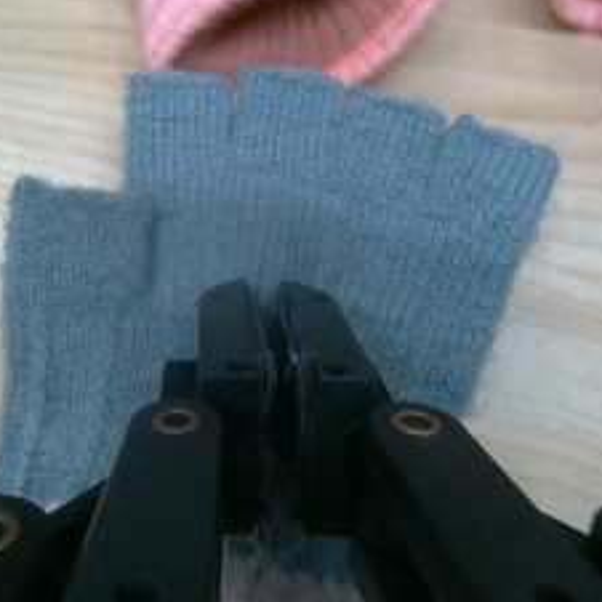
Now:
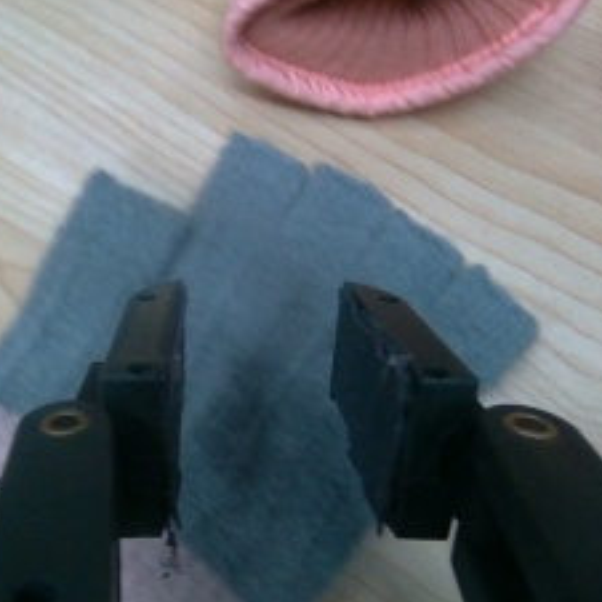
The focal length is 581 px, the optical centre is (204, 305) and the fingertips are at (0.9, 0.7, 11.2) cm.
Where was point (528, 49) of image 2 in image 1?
[431, 8]
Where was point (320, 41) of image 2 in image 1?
[243, 59]
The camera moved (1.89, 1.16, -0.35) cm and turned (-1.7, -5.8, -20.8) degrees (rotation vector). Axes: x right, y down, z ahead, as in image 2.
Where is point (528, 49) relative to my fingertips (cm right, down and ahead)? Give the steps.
In image 1: (431, 8)
Lens distortion: small
Corrected for the turn = (431, 8) rotated by (1.7, 5.8, 20.8) degrees = (607, 88)
Disparity in x = 607 - 528 = 79 px
Pixels from centre = 607 - 204 = 403 px
Depth = (focal length * move right - pixels from centre * move ahead) / disparity = (581 * 1.89 - 403 * (-0.35)) / 79 = (1098.09 - (-141.05)) / 79 = 1239.14 / 79 = 15.7 cm
Right of the camera: about 8.9 cm
Down from the camera: about -7.0 cm
From the fingertips = (right, down, depth) - fingertips = (8.9, -7.0, 15.7) - (0.9, 0.7, 11.2) = (8.0, -7.7, 4.5) cm
Between the fingers? no
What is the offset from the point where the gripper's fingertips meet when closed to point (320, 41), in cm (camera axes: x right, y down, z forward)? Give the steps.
In image 1: (243, 59)
Lens distortion: small
Corrected for the turn = (243, 59) rotated by (1.7, 5.8, 20.8) degrees = (394, 75)
Disparity in x = 394 - 320 = 74 px
Pixels from centre = 394 - 204 = 190 px
Depth = (focal length * move right - pixels from centre * move ahead) / disparity = (581 * 1.89 - 190 * (-0.35)) / 74 = (1098.09 - (-66.5)) / 74 = 1164.59 / 74 = 15.7 cm
Right of the camera = (x - centre x) * depth / focal length = (320 - 204) * 15.7 / 581 = 3.1 cm
Down from the camera = (y - centre y) * depth / focal length = (41 - 305) * 15.7 / 581 = -7.1 cm
From the fingertips = (right, down, depth) - fingertips = (3.1, -7.1, 15.7) - (0.9, 0.7, 11.2) = (2.2, -7.8, 4.5) cm
Between the fingers? no
